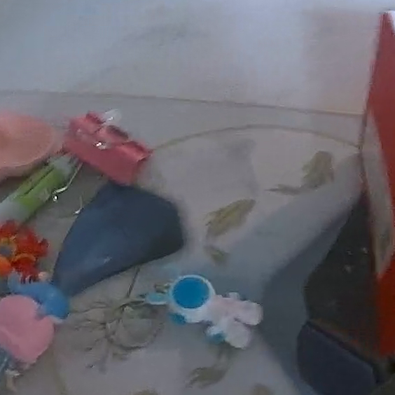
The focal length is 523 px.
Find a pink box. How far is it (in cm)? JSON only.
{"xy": [107, 148], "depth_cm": 32.4}
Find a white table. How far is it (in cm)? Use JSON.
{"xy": [118, 18], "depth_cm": 47.3}
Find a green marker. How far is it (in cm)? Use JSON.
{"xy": [33, 193], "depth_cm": 32.3}
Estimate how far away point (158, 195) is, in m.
0.328
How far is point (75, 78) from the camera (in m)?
0.421
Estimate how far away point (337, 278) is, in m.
0.271
